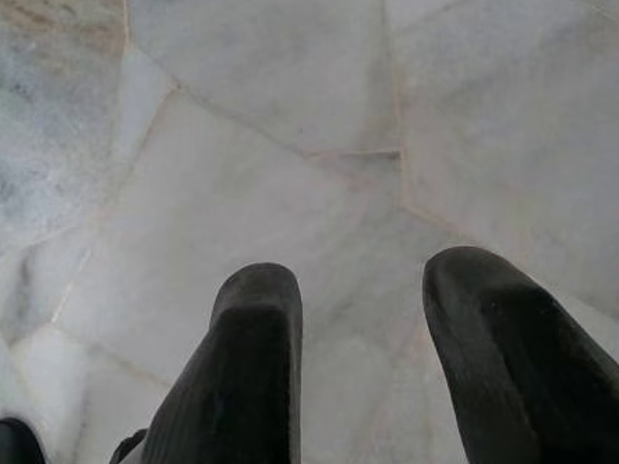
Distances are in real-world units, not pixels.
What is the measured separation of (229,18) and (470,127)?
1.039 ft

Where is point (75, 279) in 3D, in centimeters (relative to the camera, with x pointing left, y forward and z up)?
(27.1, 64.3, -5.6)

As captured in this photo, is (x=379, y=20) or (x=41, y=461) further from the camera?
(x=379, y=20)

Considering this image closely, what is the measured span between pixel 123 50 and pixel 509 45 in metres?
0.465

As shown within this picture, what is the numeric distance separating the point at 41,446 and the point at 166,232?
28.2cm

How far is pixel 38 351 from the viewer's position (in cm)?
63.1

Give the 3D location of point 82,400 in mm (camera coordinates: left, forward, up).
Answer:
(259, 625, -193)

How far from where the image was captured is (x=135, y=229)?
0.652 meters

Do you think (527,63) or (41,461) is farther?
(527,63)

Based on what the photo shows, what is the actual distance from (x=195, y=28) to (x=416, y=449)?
558 mm

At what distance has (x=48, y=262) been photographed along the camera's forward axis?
644mm

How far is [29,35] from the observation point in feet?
2.222

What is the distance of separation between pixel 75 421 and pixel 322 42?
0.529m

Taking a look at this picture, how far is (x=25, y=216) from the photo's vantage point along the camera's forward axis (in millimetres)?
650

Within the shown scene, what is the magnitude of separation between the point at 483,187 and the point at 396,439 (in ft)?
1.022

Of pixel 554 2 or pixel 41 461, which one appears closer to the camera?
pixel 41 461

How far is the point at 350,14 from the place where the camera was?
2.274 ft

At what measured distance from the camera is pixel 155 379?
63.1 centimetres

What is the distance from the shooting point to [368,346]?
64.2 centimetres

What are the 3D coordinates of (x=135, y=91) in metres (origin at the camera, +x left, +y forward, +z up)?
(0.206, 0.672, 0.166)

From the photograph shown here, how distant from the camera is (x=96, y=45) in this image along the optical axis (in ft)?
2.223
